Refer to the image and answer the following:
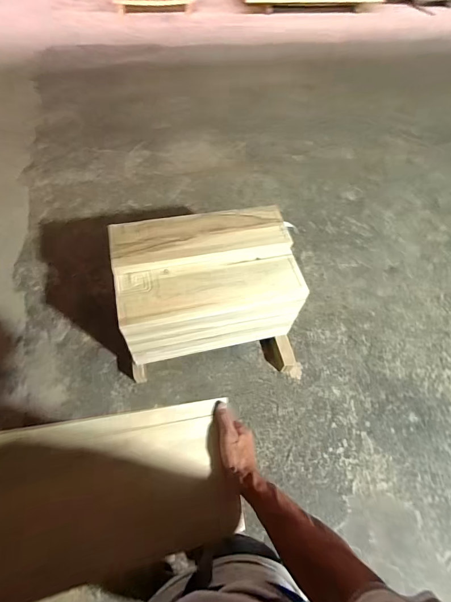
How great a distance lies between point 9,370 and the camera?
4.981ft

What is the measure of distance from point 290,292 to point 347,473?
2.504 ft

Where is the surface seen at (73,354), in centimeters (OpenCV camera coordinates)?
(-72.6, 25.4, 154.2)

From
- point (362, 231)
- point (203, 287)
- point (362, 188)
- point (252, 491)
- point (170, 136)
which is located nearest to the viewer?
point (252, 491)

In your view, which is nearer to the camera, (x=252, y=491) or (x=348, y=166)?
(x=252, y=491)

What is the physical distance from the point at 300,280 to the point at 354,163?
5.155 ft

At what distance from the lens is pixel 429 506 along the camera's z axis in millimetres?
1233

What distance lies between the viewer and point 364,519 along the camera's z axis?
3.957 ft

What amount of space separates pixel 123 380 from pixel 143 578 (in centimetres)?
71.4

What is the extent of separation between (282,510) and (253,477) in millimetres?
61

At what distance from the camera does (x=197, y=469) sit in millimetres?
554

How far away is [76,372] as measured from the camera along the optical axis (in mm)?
1483

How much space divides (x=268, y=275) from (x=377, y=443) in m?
0.850

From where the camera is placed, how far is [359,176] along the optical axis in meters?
2.323

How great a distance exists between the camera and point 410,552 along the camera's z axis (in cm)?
114.9

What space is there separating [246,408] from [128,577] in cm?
70.5

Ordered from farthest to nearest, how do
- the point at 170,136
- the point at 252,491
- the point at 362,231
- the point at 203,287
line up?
the point at 170,136, the point at 362,231, the point at 203,287, the point at 252,491

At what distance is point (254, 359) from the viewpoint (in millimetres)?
1562

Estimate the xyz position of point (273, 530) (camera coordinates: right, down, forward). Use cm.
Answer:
(6.7, 32.0, 45.2)

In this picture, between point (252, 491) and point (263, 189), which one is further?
point (263, 189)

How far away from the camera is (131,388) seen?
1.457 meters

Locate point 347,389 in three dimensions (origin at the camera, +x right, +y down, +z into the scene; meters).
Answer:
(0.563, 0.408, 1.491)

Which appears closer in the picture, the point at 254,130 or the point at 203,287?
the point at 203,287
